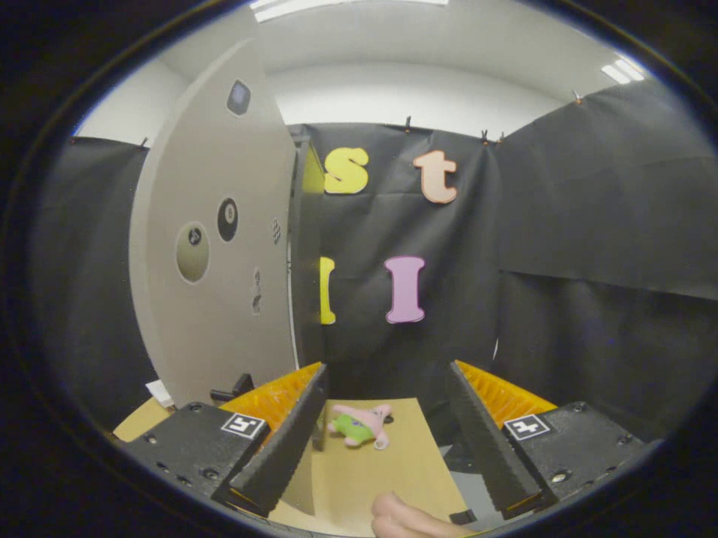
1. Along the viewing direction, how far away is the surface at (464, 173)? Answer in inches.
34.0 in
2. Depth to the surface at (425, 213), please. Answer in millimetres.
905 mm
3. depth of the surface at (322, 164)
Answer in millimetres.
916 mm
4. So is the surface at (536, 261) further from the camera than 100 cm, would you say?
No
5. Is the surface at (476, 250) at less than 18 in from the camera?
No
